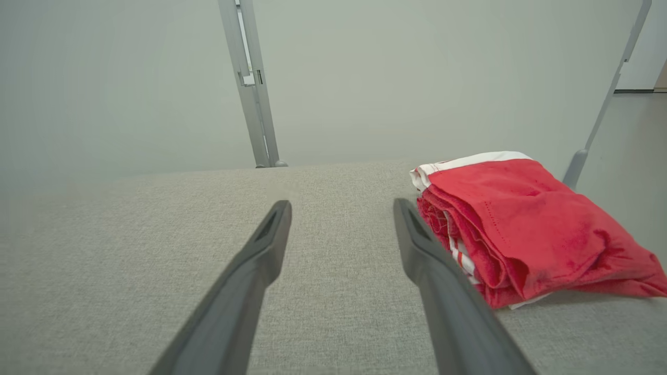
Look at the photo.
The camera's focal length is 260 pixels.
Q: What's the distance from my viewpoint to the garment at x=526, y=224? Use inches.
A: approx. 8.6 inches
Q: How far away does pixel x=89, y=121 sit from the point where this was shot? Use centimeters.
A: approx. 72.1 centimeters
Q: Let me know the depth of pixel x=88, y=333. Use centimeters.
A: approx. 20.1 centimeters
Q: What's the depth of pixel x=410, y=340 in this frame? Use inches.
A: approx. 7.5 inches
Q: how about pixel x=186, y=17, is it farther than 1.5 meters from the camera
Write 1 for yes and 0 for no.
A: 0
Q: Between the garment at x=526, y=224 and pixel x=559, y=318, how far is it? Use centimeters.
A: approx. 7.8 centimeters
